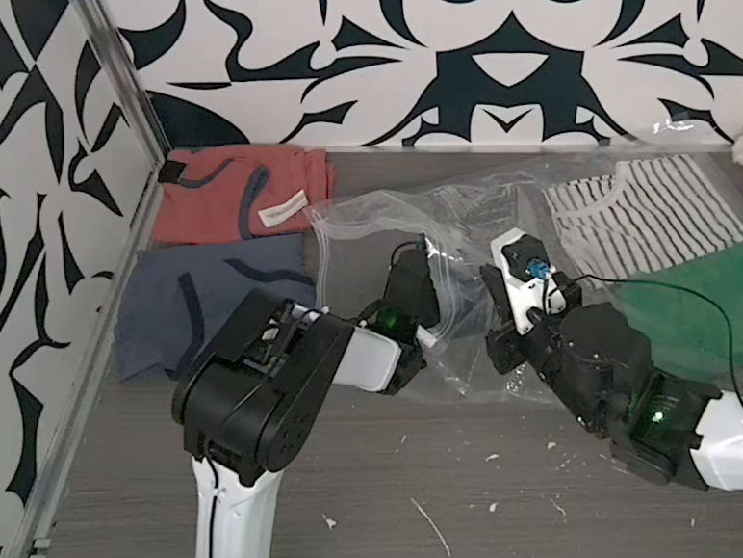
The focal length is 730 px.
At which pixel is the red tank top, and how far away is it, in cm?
(207, 195), 112.8 cm
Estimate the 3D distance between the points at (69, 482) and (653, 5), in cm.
100.2
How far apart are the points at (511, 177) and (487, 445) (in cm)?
41.7
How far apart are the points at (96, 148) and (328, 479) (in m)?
0.602
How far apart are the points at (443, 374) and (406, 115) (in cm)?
54.4
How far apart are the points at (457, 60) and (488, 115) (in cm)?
12.6
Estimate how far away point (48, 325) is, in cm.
95.7
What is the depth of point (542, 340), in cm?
66.4
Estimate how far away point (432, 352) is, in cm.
82.2
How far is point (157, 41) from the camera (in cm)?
109.3
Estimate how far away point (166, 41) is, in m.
1.094
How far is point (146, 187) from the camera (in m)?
1.240
